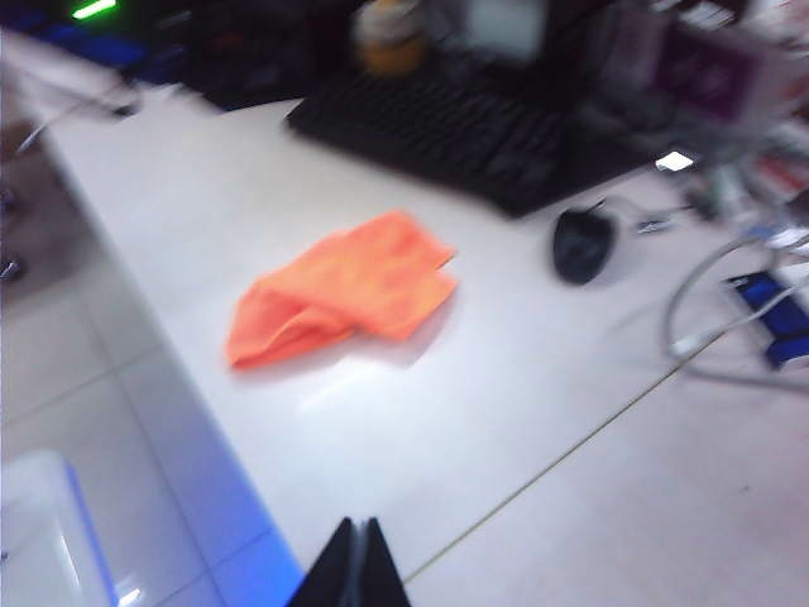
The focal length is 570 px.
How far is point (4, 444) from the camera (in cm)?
138.5
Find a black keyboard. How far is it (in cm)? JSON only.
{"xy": [489, 144], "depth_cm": 66.2}
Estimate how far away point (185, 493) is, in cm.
127.5
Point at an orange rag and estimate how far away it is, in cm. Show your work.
Location: (372, 278)
Edges: (226, 342), (452, 253)
Size in the image = sqrt((452 - 226)**2 + (342 - 253)**2) = 243 px
Actual size ~ 24.3 cm
Distance = focal length * actual size / size in the image = 570 * 24.3 / 243 = 57.0 cm
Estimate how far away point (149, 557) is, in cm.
118.5
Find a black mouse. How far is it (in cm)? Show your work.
Location: (585, 233)
Edges: (553, 247), (613, 247)
Size in the image = 613 - 553 = 60 px
Actual size ~ 5.7 cm
Distance = focal length * actual size / size in the image = 570 * 5.7 / 60 = 54.1 cm
